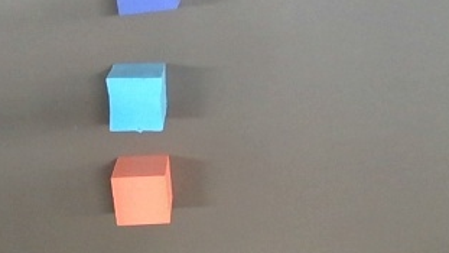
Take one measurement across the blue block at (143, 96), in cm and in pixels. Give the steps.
Real span ≈ 6.1 cm
Opposite edges: (109, 98), (165, 96)
Span in pixels = √((165 - 109)² + (98 - 96)²) = 56 px
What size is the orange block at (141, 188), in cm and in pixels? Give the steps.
Real span ≈ 7.9 cm
Opposite edges: (140, 157), (144, 225)
Span in pixels = √((144 - 140)² + (225 - 157)²) = 68 px
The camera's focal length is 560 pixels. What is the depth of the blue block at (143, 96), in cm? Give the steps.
Depth = focal length · real span / span in pixels = 560 · 6.1 / 56 = 61.0 cm
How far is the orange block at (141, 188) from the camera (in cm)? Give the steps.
Depth = focal length · real span / span in pixels = 560 · 7.9 / 68 = 65.1 cm
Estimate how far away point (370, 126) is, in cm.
64.0
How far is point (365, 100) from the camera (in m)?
0.631
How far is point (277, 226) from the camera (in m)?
0.692
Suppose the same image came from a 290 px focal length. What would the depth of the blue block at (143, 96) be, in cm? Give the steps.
Depth = focal length · real span / span in pixels = 290 · 6.1 / 56 = 31.6 cm
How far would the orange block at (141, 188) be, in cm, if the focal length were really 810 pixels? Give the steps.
Depth = focal length · real span / span in pixels = 810 · 7.9 / 68 = 94.1 cm
